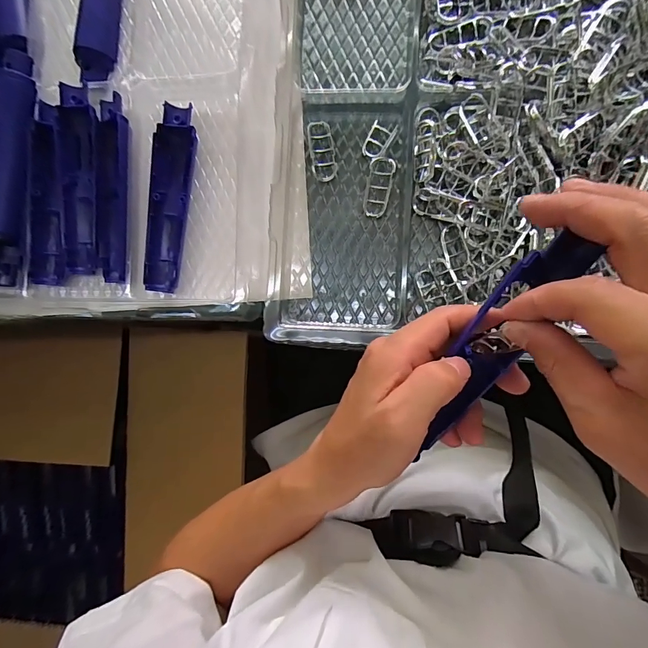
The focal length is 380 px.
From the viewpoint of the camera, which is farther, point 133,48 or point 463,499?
point 133,48

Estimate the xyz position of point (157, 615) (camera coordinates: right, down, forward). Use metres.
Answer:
(-0.117, 0.205, 0.269)

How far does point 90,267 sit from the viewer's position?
1.217 ft

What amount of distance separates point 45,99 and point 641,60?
1.683 feet

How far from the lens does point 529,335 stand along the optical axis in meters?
0.19

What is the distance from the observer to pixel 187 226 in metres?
0.36

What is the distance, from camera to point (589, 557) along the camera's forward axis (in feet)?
0.97

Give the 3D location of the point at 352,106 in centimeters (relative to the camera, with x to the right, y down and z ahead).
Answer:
(2.6, -19.7, 34.6)

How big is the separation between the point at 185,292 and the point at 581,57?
0.38 metres

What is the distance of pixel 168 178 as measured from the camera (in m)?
0.36

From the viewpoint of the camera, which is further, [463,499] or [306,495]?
[463,499]

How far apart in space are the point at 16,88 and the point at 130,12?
13.1 centimetres

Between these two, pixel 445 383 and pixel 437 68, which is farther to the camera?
pixel 437 68

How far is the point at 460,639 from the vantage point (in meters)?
0.23

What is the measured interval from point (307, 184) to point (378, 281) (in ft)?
0.37

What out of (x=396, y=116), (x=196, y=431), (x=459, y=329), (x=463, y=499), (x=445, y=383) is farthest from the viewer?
(x=196, y=431)

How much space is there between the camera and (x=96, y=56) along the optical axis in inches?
14.52

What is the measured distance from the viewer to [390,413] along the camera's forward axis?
0.20 metres

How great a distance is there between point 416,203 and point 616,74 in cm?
16.8

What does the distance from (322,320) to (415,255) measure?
0.10 meters

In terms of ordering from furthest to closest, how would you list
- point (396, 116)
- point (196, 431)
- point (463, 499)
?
1. point (196, 431)
2. point (396, 116)
3. point (463, 499)

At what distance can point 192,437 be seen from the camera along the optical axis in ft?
2.32

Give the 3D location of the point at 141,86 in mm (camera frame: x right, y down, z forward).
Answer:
(-176, -229, 370)
